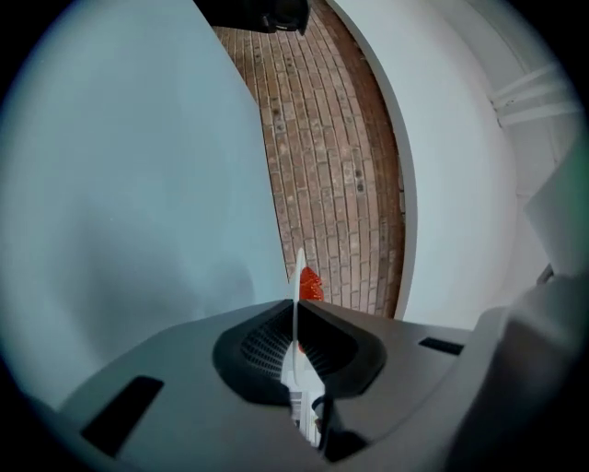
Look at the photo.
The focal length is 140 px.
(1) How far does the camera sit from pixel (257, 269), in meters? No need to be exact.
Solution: Approximately 0.37 m.
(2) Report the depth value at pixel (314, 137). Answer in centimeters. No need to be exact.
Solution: Approximately 59 cm.
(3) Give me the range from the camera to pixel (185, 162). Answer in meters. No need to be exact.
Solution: Approximately 0.15 m.
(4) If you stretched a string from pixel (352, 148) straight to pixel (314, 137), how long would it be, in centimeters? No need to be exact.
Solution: Approximately 20 cm.
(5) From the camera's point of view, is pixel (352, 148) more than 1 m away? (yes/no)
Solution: No.
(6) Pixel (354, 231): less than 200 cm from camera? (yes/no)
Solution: Yes.
